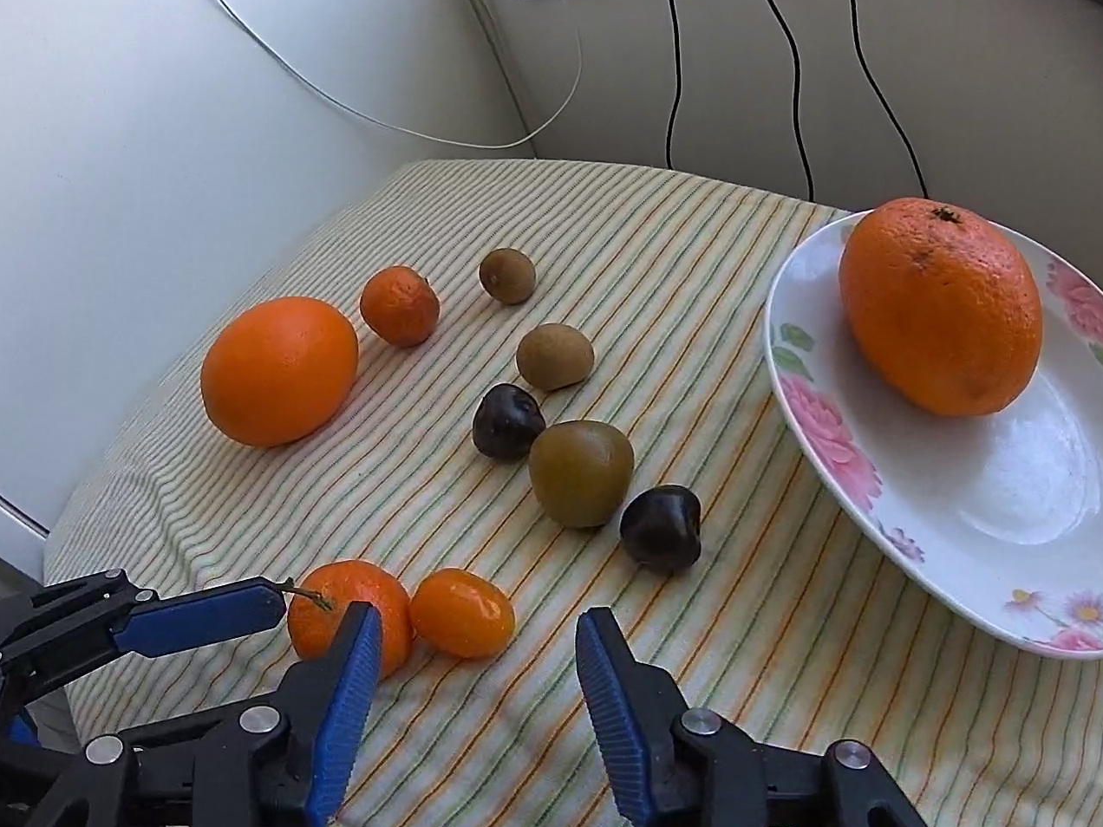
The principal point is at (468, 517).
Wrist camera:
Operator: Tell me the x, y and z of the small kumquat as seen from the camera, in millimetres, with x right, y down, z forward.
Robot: (-3, 34, 137)
